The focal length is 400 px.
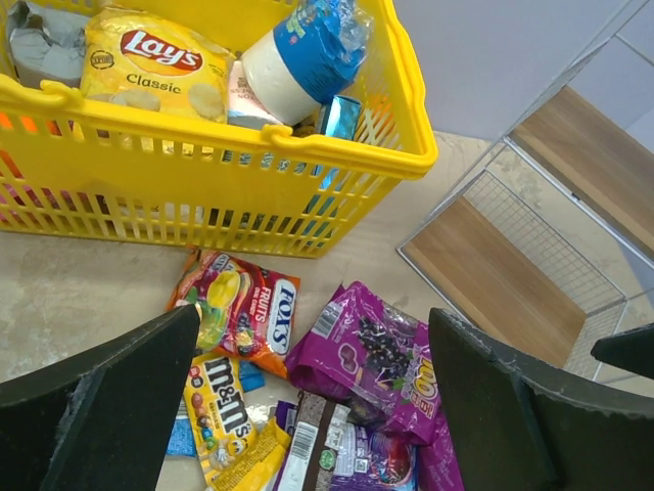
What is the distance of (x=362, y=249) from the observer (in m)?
0.584

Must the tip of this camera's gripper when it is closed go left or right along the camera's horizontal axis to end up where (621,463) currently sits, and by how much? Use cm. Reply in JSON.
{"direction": "right", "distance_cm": 4.8}

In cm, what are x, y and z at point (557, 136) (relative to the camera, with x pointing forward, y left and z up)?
(43.4, -24.6, 12.3)

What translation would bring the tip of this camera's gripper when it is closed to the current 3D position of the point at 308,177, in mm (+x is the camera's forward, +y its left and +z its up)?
(220, 15, 90)

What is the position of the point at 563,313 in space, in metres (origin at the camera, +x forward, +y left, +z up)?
(0.638, -0.372, -0.104)

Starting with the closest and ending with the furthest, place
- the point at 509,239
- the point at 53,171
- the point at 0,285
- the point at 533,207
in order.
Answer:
1. the point at 53,171
2. the point at 0,285
3. the point at 509,239
4. the point at 533,207

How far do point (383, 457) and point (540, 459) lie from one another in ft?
1.262

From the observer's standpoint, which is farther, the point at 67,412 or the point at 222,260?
the point at 222,260

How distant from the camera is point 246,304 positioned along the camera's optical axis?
1.407 ft

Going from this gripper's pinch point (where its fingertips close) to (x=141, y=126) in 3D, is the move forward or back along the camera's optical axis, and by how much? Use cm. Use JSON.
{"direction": "forward", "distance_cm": 14.1}

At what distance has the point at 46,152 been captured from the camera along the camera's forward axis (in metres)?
0.318

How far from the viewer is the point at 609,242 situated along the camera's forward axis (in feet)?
2.641

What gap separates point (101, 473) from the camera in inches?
3.35

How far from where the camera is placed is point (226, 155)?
35.1cm

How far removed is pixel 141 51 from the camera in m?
0.437

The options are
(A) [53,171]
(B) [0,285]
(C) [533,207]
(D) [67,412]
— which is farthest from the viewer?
(C) [533,207]

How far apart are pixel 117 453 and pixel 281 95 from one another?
1.535 feet

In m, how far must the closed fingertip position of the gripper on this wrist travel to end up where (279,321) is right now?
0.302

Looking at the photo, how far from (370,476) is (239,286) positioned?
0.237 m

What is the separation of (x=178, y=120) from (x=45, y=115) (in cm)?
8.7

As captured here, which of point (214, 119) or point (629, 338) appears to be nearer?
point (629, 338)

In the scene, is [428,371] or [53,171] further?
[428,371]

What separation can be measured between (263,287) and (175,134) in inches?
8.09

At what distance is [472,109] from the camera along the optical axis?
2.504 ft

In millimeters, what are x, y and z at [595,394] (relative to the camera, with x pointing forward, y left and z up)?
(70, -47, -26)

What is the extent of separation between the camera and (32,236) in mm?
440

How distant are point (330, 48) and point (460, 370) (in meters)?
0.442
